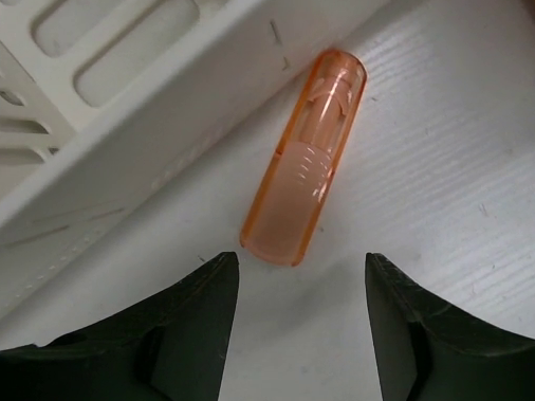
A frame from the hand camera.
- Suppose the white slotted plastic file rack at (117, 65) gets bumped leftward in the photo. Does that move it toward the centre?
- No.
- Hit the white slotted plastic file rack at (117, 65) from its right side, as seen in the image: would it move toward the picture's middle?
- No.
